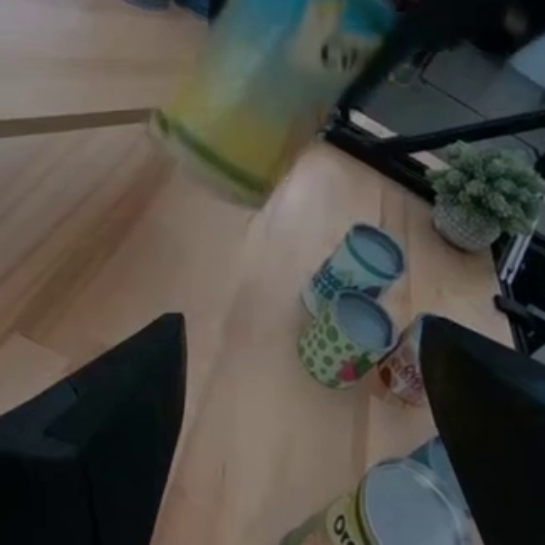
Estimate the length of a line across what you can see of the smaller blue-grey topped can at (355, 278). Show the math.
Physical size: about 5.6 cm
Edges: (329, 257), (379, 297)
Apparent size = sqrt((379 - 329)^2 + (297 - 257)^2) = 64 px
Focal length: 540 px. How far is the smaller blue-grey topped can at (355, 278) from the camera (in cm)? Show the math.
Distance = focal length * physical size / apparent size = 540 * 5.6 / 64 = 47.2 cm
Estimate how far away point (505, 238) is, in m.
0.794
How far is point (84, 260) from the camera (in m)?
0.433
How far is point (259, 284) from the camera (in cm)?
51.2
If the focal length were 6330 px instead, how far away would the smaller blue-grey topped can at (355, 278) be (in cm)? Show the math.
Distance = focal length * physical size / apparent size = 6330 * 5.6 / 64 = 553.9 cm
